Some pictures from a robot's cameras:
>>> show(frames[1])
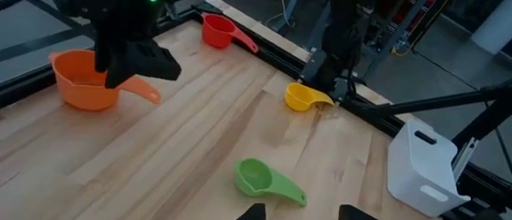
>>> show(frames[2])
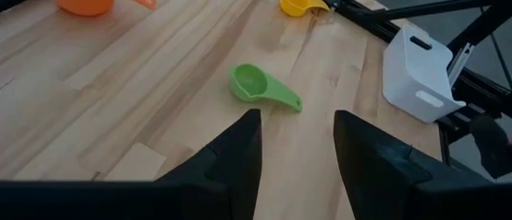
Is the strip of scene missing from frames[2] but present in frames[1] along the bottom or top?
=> top
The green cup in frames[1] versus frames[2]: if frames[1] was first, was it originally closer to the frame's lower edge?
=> yes
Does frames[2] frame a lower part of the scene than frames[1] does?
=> yes
